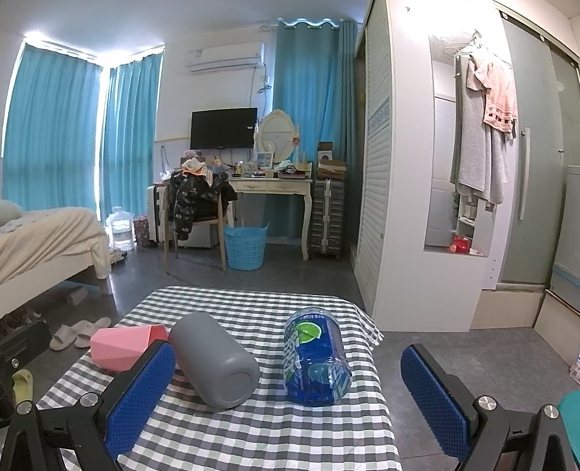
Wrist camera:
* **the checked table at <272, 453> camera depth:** 7 in
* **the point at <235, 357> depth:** 9 in
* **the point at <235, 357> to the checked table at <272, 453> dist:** 4 in
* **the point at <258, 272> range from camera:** 80 in
